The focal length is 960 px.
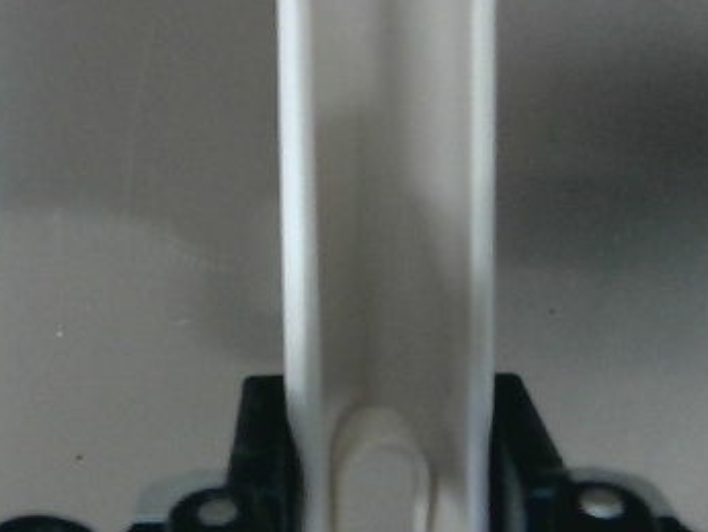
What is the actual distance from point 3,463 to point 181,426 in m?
0.044

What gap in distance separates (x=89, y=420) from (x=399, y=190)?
119 millimetres

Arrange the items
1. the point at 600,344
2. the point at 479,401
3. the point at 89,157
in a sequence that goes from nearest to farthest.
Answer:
1. the point at 479,401
2. the point at 89,157
3. the point at 600,344

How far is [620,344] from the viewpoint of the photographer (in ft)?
0.769

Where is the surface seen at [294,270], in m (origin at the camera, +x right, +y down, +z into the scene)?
(-0.009, 0.001, 0.140)

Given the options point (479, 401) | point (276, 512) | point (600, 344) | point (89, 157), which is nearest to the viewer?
point (276, 512)

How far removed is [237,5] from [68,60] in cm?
3.7

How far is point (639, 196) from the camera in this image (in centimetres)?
22.1

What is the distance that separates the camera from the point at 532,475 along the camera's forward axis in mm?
125

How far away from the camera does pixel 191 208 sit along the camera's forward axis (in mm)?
212

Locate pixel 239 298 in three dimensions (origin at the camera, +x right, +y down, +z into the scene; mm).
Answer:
(-27, 7, 221)

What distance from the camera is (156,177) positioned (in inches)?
8.22

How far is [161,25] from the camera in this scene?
0.197m

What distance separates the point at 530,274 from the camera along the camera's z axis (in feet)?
0.740

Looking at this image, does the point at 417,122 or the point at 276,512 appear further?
the point at 417,122

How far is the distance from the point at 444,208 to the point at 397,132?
14 millimetres

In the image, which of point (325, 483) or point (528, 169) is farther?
point (528, 169)

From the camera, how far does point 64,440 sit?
231mm

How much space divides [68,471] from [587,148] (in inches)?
5.68

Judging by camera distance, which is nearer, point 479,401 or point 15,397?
point 479,401

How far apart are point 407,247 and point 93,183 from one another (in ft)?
0.298

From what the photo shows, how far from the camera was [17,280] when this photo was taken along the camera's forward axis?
215mm

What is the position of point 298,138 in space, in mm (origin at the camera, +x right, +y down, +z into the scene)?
(-8, -19, 140)
